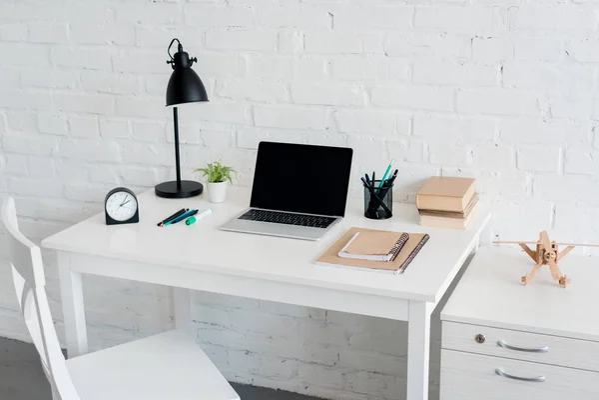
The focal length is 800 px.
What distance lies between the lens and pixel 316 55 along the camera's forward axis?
2389mm

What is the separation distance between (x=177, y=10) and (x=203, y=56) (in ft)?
0.55

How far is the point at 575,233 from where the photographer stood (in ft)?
7.39

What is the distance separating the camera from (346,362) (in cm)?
266

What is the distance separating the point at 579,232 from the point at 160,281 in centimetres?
117

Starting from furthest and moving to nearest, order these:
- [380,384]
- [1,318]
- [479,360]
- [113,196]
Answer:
[1,318], [380,384], [113,196], [479,360]

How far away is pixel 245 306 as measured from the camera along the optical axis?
2.76 meters

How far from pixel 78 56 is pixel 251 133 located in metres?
0.68

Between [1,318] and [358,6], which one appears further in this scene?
[1,318]

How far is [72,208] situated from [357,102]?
3.82 feet

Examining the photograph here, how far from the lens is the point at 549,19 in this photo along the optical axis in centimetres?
211

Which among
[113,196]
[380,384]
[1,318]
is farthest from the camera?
[1,318]

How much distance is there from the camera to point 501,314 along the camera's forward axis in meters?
1.84

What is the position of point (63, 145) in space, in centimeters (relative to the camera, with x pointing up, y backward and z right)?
(19, -284, -84)

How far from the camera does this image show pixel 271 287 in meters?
1.88

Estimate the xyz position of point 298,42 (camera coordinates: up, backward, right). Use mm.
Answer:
(474, -2402, -5)

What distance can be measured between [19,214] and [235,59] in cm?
110

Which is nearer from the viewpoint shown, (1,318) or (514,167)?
(514,167)

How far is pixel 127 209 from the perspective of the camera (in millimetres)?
2209

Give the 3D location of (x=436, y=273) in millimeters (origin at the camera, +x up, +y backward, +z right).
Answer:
(-168, -1827, 315)

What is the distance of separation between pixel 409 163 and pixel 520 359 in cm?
75

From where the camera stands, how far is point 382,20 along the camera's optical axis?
2.29 metres

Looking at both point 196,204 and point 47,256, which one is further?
point 47,256
